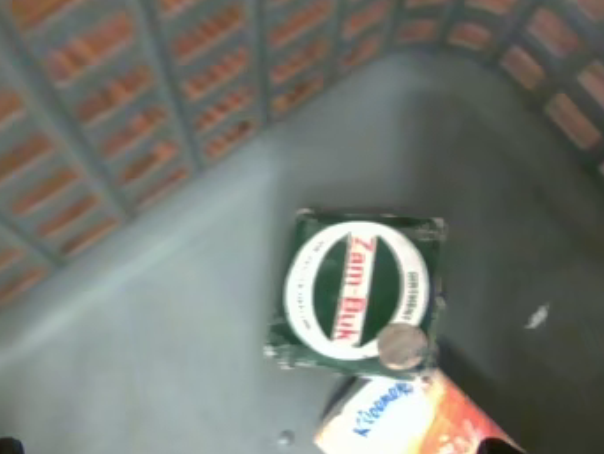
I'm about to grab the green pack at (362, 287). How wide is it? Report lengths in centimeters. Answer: It's about 6.2 cm across.
